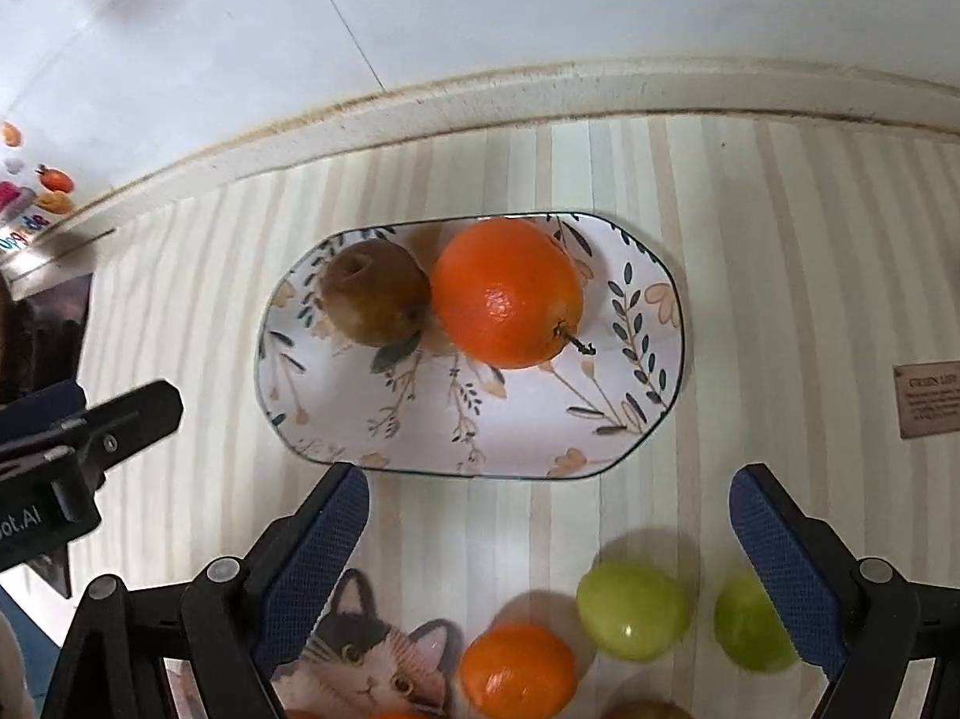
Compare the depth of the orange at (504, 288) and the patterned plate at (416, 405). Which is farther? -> patterned plate
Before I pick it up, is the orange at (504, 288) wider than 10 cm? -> nope
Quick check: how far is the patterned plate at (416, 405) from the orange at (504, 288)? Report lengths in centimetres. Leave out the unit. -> 10.9
